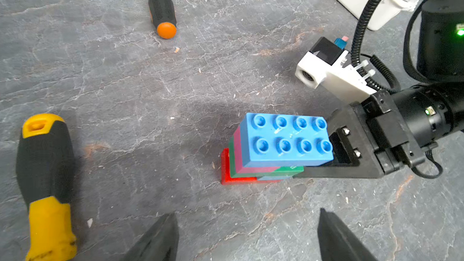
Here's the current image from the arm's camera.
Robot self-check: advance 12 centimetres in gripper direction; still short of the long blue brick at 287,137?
nope
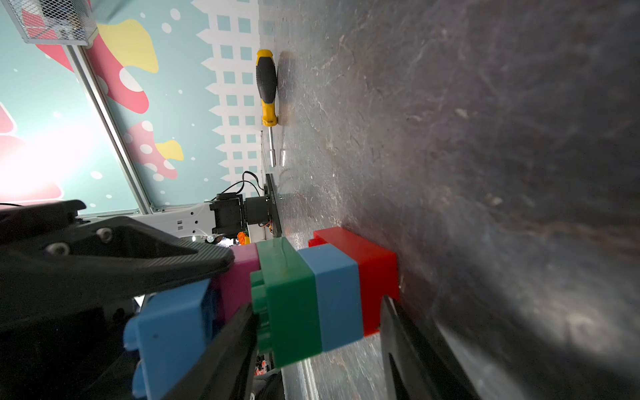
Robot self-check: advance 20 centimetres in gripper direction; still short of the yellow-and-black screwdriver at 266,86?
yep
